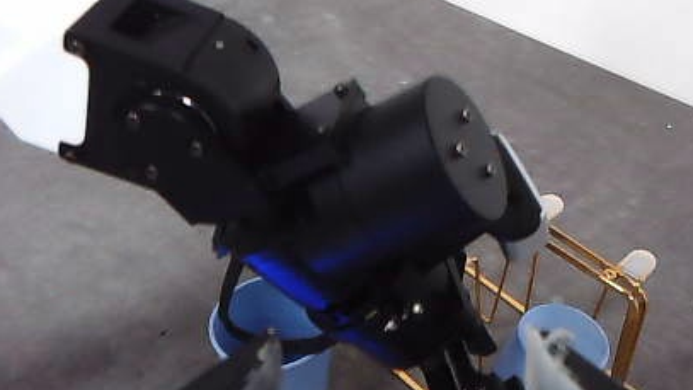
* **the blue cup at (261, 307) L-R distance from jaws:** 110 mm to the left
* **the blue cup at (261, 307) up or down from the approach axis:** down
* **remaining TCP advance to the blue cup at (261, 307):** 366 mm
